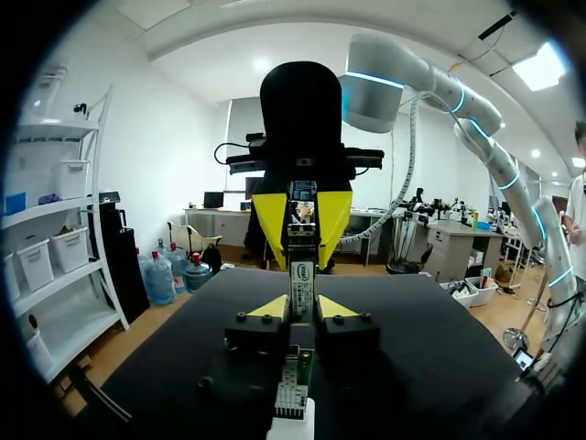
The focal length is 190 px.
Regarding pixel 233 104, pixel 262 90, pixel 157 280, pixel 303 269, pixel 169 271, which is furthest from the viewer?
pixel 233 104

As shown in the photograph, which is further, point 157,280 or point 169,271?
point 169,271

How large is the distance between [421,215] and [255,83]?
283.7 centimetres

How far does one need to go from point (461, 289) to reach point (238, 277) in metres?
1.981

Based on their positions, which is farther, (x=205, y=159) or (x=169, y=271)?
(x=205, y=159)

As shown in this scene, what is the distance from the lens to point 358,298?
17.26 inches

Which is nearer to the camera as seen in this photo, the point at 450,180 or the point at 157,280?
the point at 157,280

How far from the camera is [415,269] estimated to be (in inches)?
56.63

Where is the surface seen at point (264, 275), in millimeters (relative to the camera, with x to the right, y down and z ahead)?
(-113, 153, 554)

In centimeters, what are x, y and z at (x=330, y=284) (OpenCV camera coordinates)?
(7.8, 16.8, 51.5)

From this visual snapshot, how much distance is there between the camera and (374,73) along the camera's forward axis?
0.200 metres

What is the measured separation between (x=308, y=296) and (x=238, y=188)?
313.1cm

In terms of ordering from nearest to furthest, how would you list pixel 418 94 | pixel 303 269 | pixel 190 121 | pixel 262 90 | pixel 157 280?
1. pixel 303 269
2. pixel 262 90
3. pixel 418 94
4. pixel 157 280
5. pixel 190 121

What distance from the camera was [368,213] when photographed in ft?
7.874

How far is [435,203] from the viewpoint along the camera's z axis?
1.704 meters

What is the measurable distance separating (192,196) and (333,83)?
9.731 ft

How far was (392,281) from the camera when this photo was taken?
0.521 meters

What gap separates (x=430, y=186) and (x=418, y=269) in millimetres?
1732

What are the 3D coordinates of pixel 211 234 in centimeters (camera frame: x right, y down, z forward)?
(-158.6, 17.5, 309.2)

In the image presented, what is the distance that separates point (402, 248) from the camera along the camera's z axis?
2231 millimetres

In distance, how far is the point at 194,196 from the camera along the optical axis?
2596 mm

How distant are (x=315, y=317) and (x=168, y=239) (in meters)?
2.592

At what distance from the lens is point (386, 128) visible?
271 millimetres
